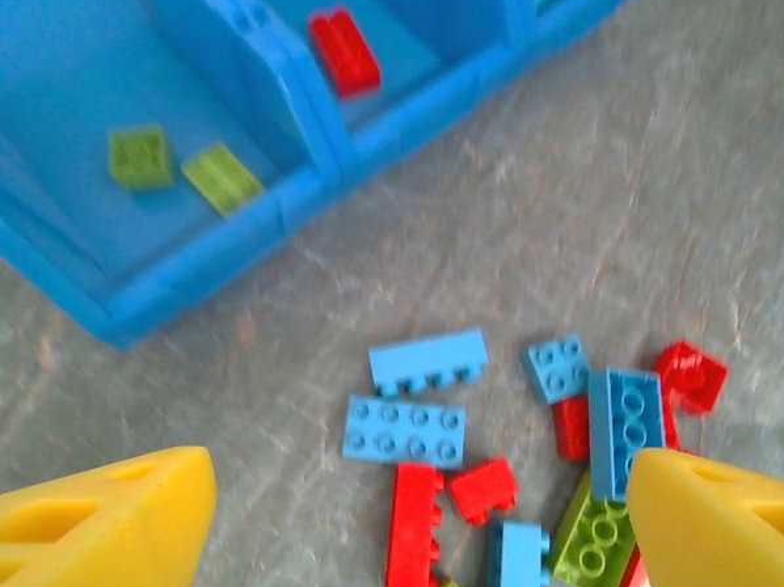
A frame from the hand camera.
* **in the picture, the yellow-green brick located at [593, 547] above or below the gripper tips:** below
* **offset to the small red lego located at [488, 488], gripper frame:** 35 millimeters to the right, then 134 millimeters down, then 118 millimeters forward
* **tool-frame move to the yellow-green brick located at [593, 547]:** 89 millimeters to the right, then 163 millimeters down, then 107 millimeters forward
